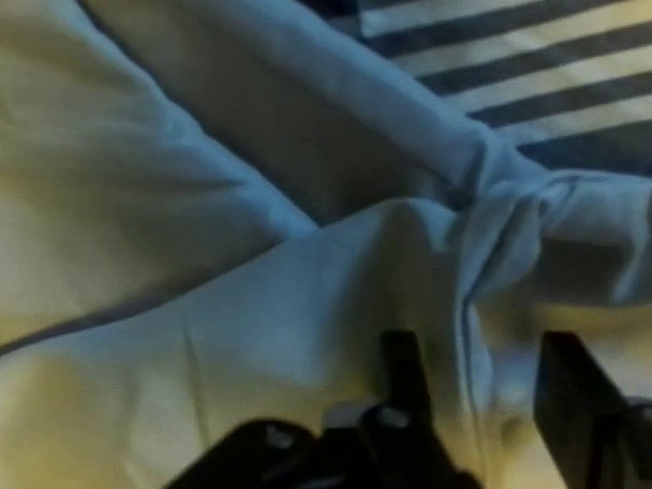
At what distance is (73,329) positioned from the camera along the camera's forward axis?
0.190 metres

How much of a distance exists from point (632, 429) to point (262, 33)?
105 millimetres

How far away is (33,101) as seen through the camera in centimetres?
16.7

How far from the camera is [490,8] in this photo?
0.575 feet

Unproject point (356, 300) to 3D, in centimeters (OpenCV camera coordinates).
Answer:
(0.7, 1.3, 17.7)

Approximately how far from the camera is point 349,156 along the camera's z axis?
179 mm

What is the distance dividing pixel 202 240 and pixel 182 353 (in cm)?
2.7

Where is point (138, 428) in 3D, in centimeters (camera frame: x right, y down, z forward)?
(-4.5, 4.4, 18.7)

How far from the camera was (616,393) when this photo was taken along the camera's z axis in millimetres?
136

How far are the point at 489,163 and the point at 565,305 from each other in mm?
36

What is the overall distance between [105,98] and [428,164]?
0.071 m

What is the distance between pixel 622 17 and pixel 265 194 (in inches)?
3.48

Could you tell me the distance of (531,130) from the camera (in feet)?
0.616

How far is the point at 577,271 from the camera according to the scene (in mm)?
172

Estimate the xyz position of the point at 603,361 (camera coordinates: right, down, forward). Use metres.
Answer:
(0.062, 0.026, 0.174)

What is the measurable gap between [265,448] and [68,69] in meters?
0.094

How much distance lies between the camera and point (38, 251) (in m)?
0.181

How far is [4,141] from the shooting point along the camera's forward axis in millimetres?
171
